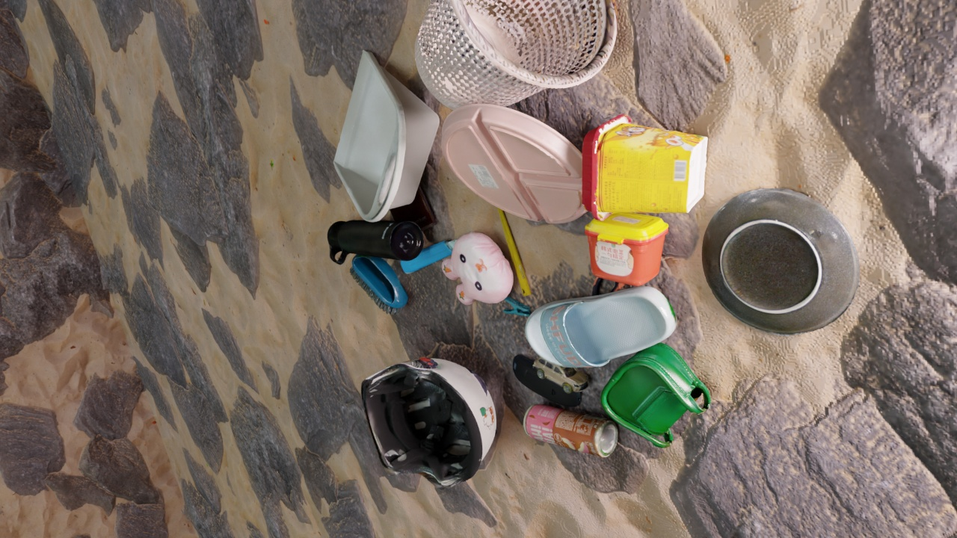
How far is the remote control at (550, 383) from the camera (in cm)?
110.6
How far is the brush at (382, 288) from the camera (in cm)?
129.6
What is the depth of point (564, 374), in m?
1.04
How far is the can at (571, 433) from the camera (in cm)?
107.5
